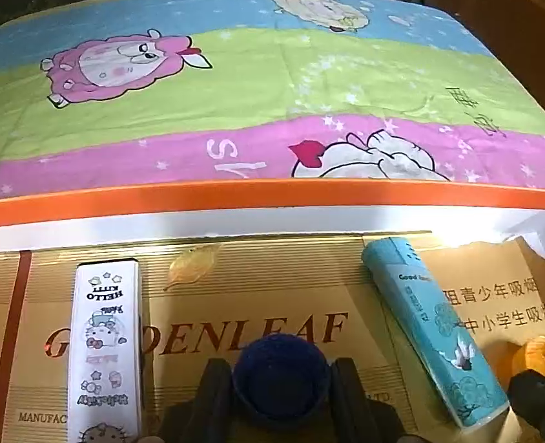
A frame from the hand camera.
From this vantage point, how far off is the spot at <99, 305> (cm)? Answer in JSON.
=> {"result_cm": 12.5}
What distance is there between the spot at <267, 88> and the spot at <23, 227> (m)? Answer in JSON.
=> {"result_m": 0.164}
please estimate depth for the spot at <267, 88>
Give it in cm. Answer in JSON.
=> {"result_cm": 24.1}
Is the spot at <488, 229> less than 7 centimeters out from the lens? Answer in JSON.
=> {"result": false}
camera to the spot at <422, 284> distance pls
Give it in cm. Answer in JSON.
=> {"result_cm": 14.2}
